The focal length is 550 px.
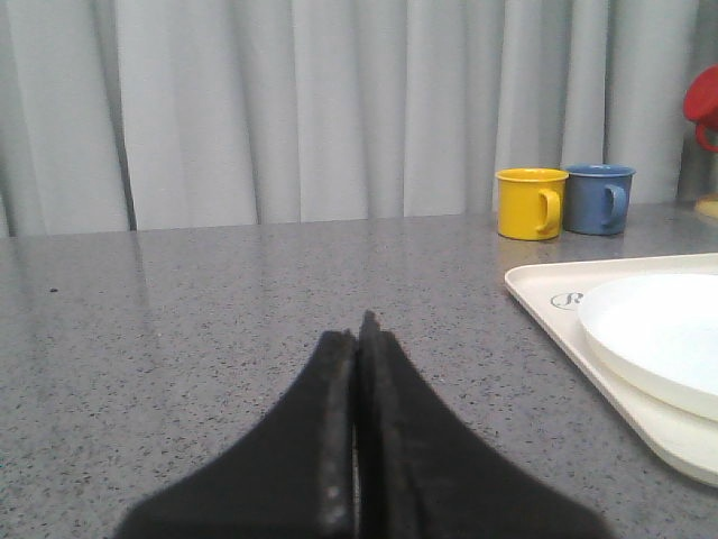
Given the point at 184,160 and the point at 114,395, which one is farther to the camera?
the point at 184,160

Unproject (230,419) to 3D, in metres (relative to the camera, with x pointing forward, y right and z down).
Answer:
(0.298, -0.070, 0.094)

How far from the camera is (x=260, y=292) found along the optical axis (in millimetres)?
480

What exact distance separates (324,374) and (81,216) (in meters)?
0.683

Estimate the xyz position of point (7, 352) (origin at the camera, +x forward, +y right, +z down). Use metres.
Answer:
(0.389, -0.247, 0.075)

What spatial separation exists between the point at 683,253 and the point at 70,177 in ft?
2.249

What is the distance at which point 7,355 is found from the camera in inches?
15.09

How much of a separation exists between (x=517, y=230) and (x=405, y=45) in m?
0.267

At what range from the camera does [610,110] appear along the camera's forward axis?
74.1 cm

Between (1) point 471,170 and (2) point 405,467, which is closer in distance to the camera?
(2) point 405,467

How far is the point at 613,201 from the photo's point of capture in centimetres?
58.0

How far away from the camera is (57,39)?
0.626 m

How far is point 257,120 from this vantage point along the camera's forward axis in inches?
27.06

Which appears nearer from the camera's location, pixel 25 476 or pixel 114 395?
pixel 25 476

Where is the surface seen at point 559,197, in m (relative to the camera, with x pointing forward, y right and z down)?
(0.583, 0.210, -0.050)

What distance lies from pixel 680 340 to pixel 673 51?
495 mm

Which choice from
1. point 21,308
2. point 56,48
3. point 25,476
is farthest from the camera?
point 56,48

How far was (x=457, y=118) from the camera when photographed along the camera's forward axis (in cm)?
69.8

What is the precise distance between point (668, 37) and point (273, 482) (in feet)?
2.598

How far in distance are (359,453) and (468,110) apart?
65.8 cm

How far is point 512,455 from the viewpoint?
261mm

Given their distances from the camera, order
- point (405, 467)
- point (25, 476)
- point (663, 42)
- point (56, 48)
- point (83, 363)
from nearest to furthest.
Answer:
point (405, 467) → point (25, 476) → point (83, 363) → point (56, 48) → point (663, 42)

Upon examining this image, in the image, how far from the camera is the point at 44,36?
2.042ft
